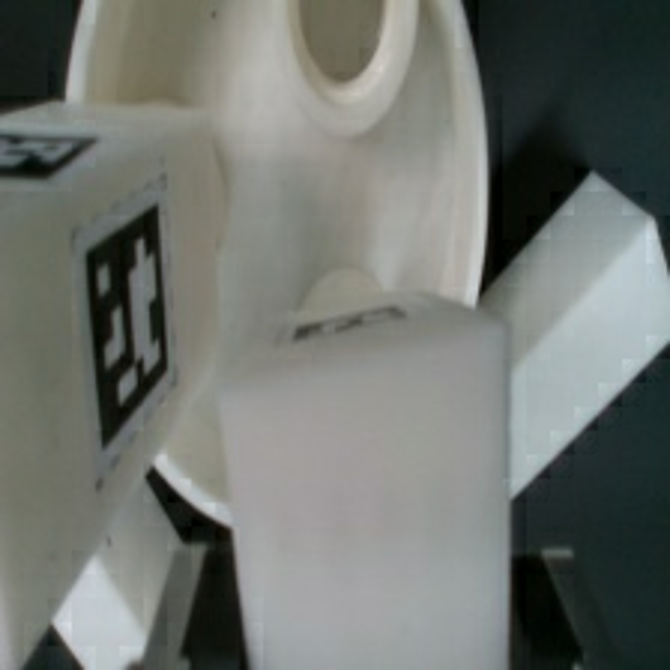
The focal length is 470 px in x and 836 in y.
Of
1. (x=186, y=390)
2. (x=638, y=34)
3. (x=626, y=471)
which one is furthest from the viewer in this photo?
(x=626, y=471)

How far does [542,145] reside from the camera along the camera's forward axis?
0.14 metres

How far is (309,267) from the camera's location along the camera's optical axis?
0.442ft

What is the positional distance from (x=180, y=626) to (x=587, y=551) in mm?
152

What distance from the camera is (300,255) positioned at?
0.13 meters

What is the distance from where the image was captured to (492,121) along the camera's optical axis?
137 millimetres

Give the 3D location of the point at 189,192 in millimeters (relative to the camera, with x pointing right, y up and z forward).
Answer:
(-32, 16, 101)

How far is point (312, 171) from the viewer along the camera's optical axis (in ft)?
0.42

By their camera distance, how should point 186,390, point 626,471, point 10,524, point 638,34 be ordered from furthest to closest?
1. point 626,471
2. point 638,34
3. point 186,390
4. point 10,524

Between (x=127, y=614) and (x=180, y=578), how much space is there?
74mm

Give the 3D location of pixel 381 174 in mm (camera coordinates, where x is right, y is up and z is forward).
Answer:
(11, 24, 130)

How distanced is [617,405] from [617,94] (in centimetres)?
5.8

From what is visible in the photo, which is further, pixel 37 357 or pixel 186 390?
pixel 186 390

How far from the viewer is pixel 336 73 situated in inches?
4.94

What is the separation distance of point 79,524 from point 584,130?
0.453ft

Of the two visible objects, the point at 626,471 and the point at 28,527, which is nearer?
the point at 28,527

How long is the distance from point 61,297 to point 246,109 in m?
0.07

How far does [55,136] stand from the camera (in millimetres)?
84

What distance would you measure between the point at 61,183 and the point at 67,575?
3.5 centimetres

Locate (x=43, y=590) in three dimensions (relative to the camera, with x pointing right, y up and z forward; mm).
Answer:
(-44, -22, 71)

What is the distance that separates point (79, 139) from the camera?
83 millimetres

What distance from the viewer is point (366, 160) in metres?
0.13

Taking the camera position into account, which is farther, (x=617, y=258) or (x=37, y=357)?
(x=617, y=258)
